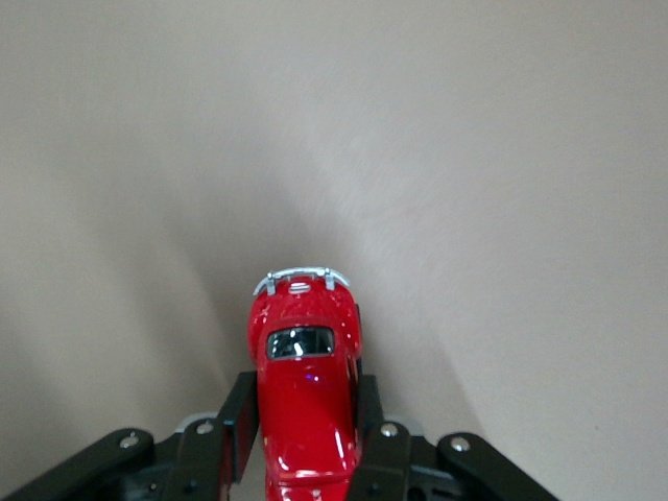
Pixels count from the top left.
I'd like to know which is nearer the camera: the spot at pixel column 414, row 479 or the spot at pixel column 38, row 354.
Answer:
spot at pixel column 414, row 479
Please report the distance between the lens and the red beetle toy. (Unit: centimeters) Number only.
Answer:
14.2
If you stretched a string from the spot at pixel column 464, row 271 straight to the spot at pixel column 247, row 105, how long would it be? (Unit: centimeters) Number only.
Answer:
14.3
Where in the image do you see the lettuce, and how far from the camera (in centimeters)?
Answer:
Can't see any lettuce.
